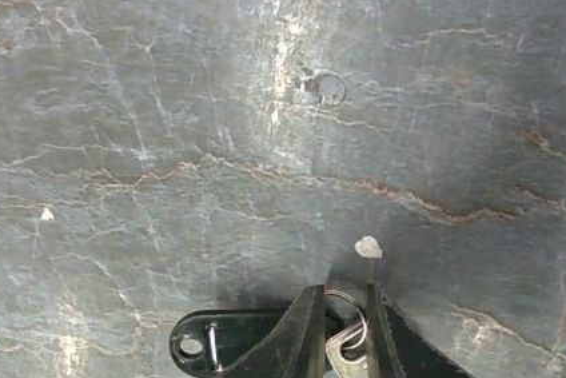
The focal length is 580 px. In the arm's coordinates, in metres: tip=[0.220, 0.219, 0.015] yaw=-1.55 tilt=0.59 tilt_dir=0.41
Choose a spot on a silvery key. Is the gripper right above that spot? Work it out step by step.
Silvery key: at (351, 347)
Going straight down, the gripper lands at: (350, 290)
Offset right in the image: about 0.001 m
Offset up in the image: about -0.018 m
Image right, in the arm's axes = (cos(yaw), sin(yaw)) = (cos(-1.55), sin(-1.55)) = (0.021, -1.000)
Image up, in the arm's axes = (-sin(yaw), cos(yaw)) = (1.000, 0.021)
Move = offset right * image right + offset up * image up = 0.001 * (0.021, -1.000) + (-0.018) * (1.000, 0.021) = (-0.018, -0.001) m
Target = tip + move = (0.220, 0.219) + (-0.018, -0.001) = (0.202, 0.218) m
Length of the move = sqrt((-0.018)^2 + (-0.001)^2) = 0.018 m
Lined up (within 0.02 m)? 0.018 < 0.02, so yes
